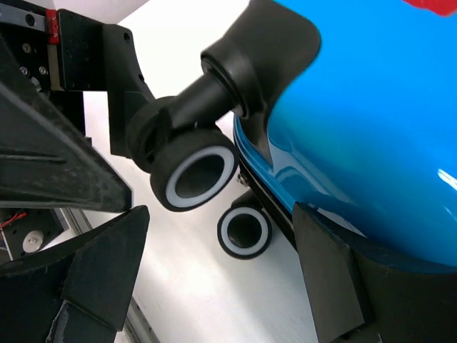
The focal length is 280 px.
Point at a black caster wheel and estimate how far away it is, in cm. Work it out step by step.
Location: (245, 231)
Endpoints: (244, 205), (244, 259)
Span in pixels = 259 − 205 = 54 px
Physical span ≈ 5.5 cm
Distance from the camera = focal length × physical span ÷ span in pixels = 280 × 5.5 ÷ 54 = 28.5 cm
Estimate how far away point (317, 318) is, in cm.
11.0
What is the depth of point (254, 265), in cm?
30.3
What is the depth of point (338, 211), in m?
0.129
